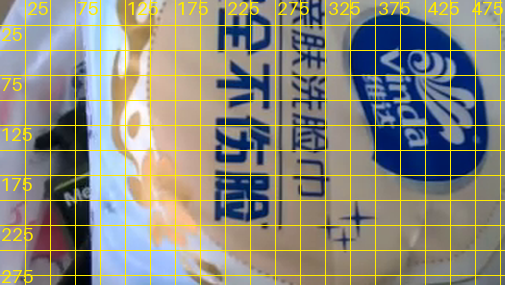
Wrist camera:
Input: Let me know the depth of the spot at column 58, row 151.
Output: 255 millimetres
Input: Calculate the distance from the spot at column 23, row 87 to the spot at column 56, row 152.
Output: 38 millimetres
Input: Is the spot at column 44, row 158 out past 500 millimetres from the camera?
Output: no
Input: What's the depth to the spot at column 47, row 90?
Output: 251 millimetres
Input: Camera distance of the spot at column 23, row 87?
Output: 242 millimetres
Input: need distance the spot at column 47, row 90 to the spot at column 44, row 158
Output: 36 millimetres
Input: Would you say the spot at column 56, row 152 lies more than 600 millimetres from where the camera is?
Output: no
